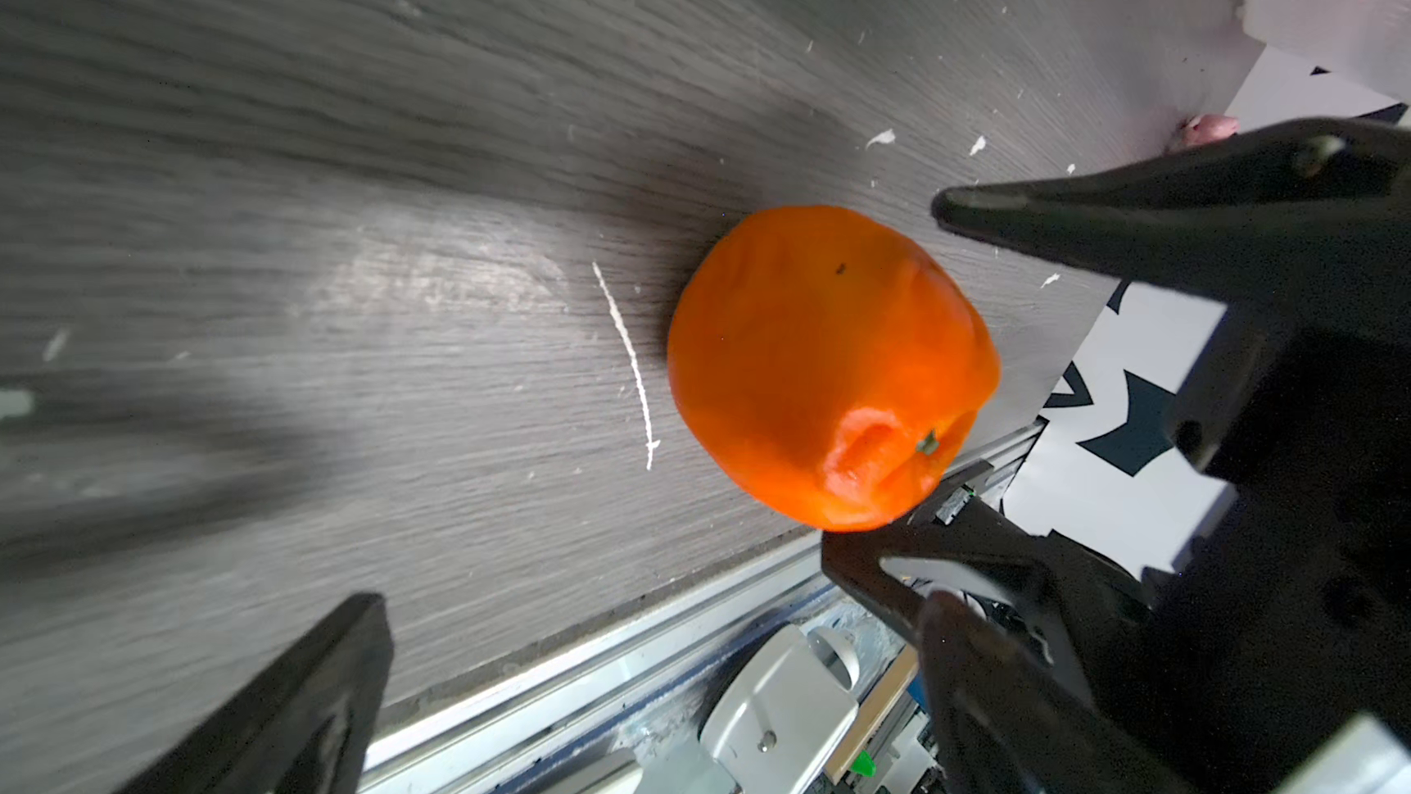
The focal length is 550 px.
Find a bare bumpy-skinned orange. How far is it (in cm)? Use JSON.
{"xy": [834, 366], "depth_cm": 10.9}
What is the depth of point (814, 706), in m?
0.28
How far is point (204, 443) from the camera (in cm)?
9.1
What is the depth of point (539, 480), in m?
0.15
